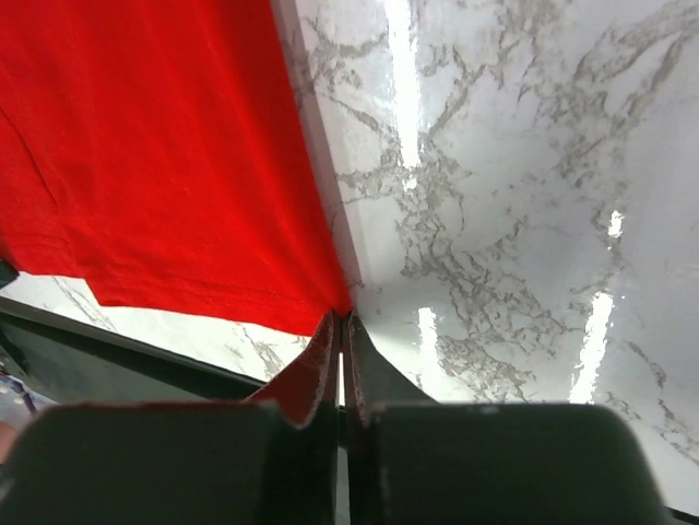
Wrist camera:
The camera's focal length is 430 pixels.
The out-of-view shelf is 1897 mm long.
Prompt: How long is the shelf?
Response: 1897 mm long

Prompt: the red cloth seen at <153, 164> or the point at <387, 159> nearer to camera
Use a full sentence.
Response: Between the red cloth seen at <153, 164> and the point at <387, 159>, the lens is nearest to the point at <387, 159>.

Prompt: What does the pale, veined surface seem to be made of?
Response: It looks like marble or a glossy marble-patterned material.

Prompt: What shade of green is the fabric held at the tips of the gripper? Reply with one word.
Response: Red

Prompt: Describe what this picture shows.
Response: A dark gripper is holding the corner of a red piece of fabric over a shiny white surface with grey marble veining.

